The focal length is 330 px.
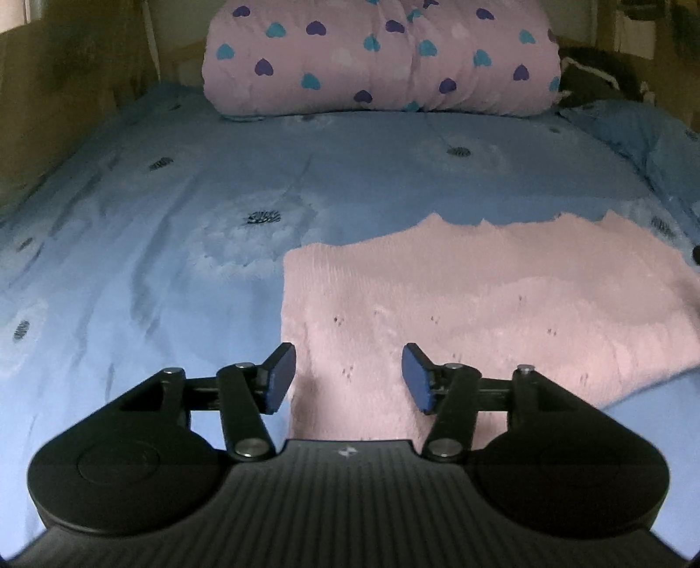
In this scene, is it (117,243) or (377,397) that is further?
(117,243)

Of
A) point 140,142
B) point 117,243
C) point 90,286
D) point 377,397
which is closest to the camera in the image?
point 377,397

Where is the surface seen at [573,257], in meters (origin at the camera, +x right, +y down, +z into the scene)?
(0.237, -0.016, 0.288)

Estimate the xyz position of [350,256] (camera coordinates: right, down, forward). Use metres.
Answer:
(0.000, -0.014, 0.289)

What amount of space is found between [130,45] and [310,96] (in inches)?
37.80

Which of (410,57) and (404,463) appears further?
(410,57)

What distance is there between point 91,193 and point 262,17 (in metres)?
0.525

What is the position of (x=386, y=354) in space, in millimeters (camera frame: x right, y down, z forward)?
(24, 53, 209)

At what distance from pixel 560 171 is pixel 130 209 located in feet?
2.381

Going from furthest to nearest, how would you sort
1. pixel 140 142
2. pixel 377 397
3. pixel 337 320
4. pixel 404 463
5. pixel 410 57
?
1. pixel 140 142
2. pixel 410 57
3. pixel 337 320
4. pixel 377 397
5. pixel 404 463

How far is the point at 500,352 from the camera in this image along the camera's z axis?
20.2 cm

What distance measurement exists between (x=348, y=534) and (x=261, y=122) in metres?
0.789

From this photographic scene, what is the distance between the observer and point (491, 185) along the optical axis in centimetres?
42.2

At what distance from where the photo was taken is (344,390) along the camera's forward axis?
0.181 metres

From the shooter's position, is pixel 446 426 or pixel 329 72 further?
pixel 329 72

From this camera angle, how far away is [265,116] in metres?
0.701

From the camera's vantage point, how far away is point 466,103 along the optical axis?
637 mm

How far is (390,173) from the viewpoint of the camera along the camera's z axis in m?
0.455

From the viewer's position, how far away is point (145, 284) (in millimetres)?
308

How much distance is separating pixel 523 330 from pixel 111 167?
0.864m

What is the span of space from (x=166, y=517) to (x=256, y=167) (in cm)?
52.3

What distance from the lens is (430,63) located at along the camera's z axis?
565 mm

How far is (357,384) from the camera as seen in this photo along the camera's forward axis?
184 mm
